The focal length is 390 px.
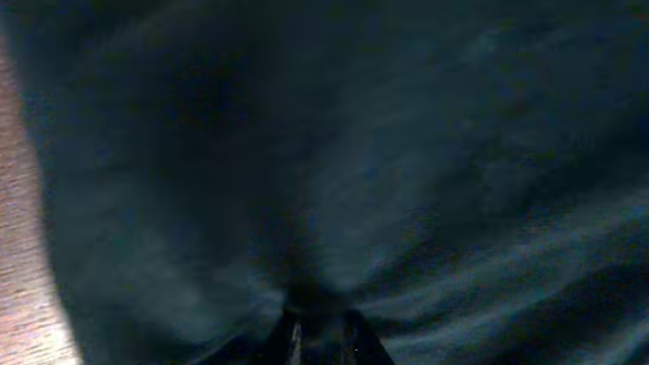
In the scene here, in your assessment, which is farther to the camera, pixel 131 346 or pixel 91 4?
pixel 131 346

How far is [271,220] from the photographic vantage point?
9.5 centimetres

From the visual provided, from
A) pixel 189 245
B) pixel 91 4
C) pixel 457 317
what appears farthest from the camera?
pixel 457 317

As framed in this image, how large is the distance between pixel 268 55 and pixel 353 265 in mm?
58

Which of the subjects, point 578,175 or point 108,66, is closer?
point 108,66

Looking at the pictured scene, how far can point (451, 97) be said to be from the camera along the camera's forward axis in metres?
0.09

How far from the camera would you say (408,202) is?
0.333 ft

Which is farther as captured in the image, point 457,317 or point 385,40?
point 457,317

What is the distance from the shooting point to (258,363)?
2.64 inches

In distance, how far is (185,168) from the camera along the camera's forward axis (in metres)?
0.09

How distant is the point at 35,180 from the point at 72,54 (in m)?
0.03

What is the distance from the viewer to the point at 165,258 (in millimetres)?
95

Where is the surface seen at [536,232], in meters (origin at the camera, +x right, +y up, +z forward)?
(0.060, -0.014, 0.110)

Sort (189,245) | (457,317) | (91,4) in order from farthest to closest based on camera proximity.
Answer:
(457,317), (189,245), (91,4)

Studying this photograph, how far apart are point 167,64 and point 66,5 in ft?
0.06

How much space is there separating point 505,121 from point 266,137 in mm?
58

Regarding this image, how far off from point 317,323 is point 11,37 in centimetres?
9.5

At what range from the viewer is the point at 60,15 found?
0.233ft

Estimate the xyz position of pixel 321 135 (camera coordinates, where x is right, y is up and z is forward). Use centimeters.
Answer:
(-0.1, 1.1, 8.8)

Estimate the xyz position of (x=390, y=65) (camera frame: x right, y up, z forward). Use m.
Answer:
(0.014, 0.025, 0.084)

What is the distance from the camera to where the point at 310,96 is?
0.08 m

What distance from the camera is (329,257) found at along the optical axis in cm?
10.2
